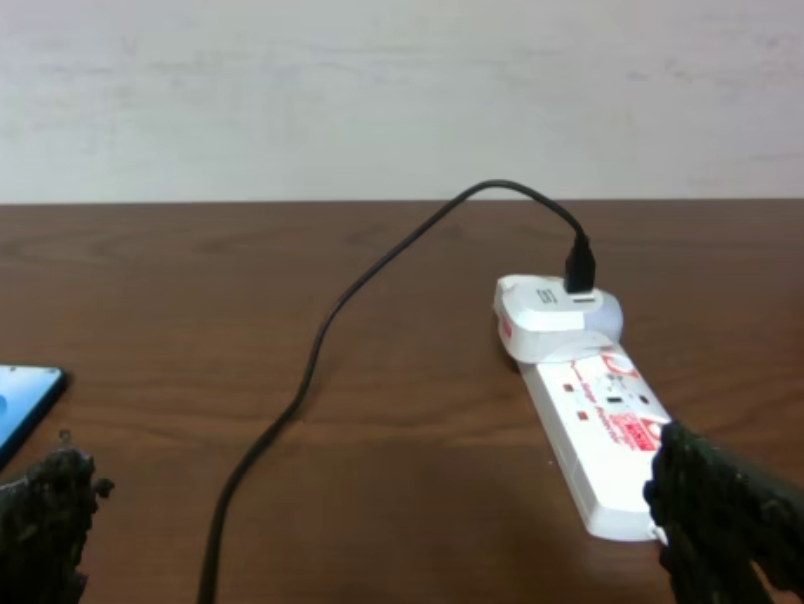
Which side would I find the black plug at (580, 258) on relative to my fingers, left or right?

right

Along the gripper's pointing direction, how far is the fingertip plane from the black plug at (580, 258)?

238 mm

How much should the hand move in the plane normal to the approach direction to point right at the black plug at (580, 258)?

right by 132 mm / down by 50 mm

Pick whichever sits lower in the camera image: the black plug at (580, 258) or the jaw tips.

the jaw tips

